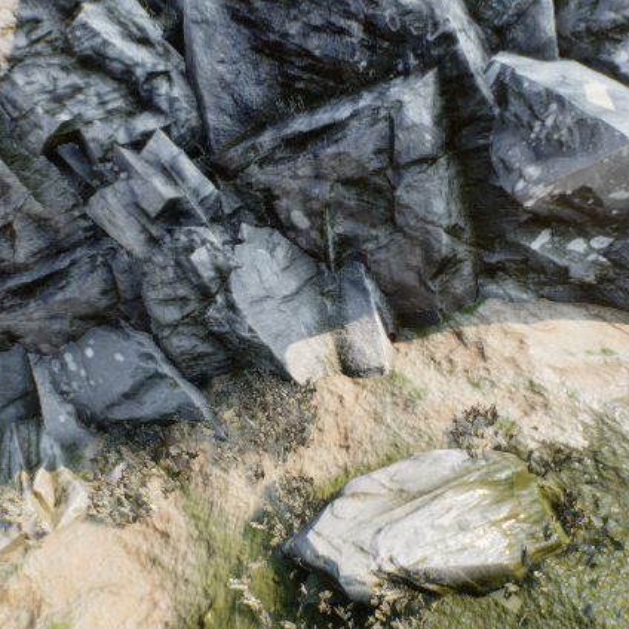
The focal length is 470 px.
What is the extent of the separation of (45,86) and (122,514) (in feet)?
24.4

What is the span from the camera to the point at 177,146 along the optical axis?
29.6 ft

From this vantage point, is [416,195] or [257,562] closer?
[257,562]

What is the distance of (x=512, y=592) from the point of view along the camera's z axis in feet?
21.0

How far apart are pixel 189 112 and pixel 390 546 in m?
8.24

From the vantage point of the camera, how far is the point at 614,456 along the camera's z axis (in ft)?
25.4

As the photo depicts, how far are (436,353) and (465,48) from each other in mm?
5715

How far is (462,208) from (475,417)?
13.7ft

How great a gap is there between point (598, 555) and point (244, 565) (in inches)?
206

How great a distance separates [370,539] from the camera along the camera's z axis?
23.1 feet

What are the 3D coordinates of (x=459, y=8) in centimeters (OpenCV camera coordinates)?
(271, -570, 887)

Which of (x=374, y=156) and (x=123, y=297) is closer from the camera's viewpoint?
(x=374, y=156)

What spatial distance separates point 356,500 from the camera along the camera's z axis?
25.1 ft

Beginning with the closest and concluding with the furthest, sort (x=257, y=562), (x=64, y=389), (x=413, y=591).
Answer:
(x=413, y=591) < (x=257, y=562) < (x=64, y=389)

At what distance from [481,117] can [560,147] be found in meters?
1.54

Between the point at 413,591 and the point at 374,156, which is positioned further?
the point at 374,156

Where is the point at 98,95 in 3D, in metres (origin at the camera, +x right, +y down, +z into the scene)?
(-3.77, -3.82, 8.41)

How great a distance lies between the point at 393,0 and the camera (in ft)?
27.3

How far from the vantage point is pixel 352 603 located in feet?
21.8

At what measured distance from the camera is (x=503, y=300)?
10322 millimetres

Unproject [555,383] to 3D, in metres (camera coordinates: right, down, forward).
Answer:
(4.50, 1.29, 8.75)

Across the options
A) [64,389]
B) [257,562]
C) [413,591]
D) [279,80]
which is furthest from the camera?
[64,389]

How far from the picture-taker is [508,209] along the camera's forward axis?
980 cm
